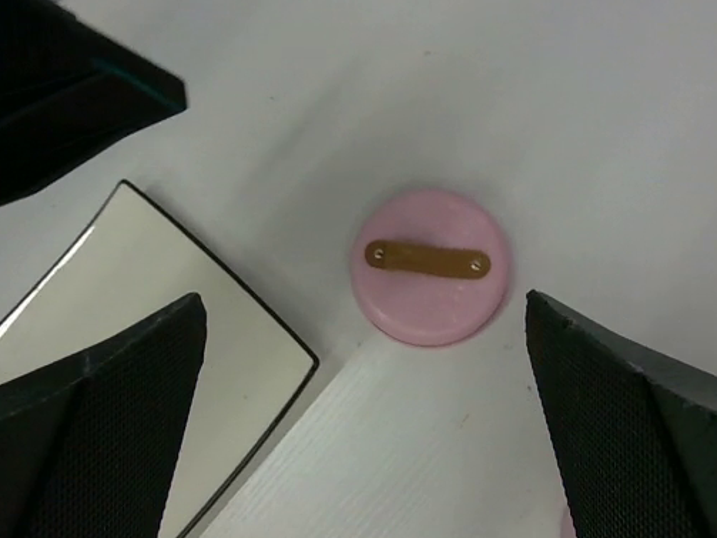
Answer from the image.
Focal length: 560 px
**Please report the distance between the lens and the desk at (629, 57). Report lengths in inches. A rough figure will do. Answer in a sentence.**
Seen from the camera, the desk at (629, 57) lies at a depth of 16 in.

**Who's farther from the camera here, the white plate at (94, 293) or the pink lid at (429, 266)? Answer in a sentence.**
Of the white plate at (94, 293) and the pink lid at (429, 266), the one sitting further away is the white plate.

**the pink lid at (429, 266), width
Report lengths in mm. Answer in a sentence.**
In reality, the pink lid at (429, 266) is 104 mm wide.

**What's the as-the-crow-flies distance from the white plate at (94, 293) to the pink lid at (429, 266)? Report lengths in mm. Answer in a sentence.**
As the crow flies, the white plate at (94, 293) to the pink lid at (429, 266) is 252 mm.

